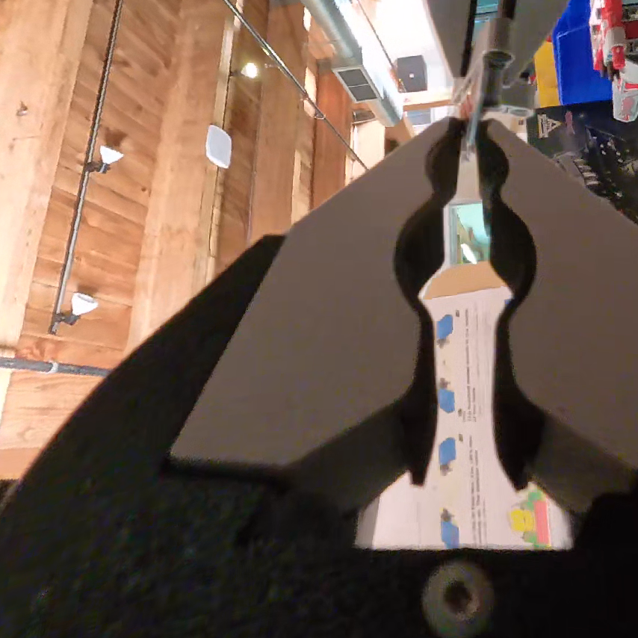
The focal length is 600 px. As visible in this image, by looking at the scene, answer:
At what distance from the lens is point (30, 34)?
10.115ft

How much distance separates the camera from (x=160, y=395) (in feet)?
0.268

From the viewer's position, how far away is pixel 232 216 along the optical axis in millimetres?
5161

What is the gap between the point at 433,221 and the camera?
0.099 m

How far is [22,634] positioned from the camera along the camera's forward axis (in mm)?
66
